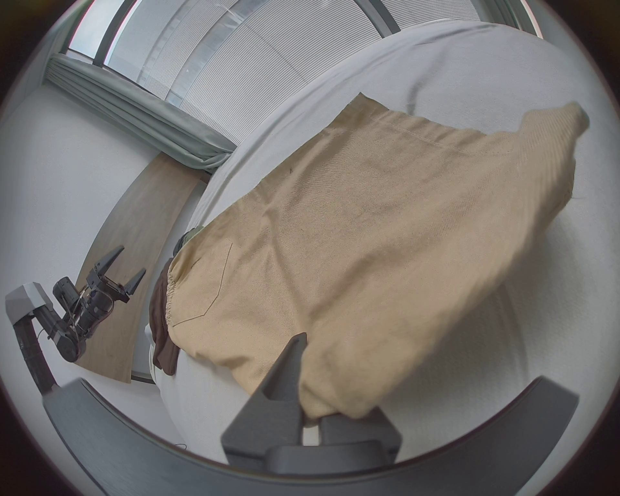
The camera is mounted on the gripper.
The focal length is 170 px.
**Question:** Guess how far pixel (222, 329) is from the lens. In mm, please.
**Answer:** roughly 132 mm

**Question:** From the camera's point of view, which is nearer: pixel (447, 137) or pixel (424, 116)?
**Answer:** pixel (447, 137)

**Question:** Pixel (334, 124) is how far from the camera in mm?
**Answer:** roughly 148 mm

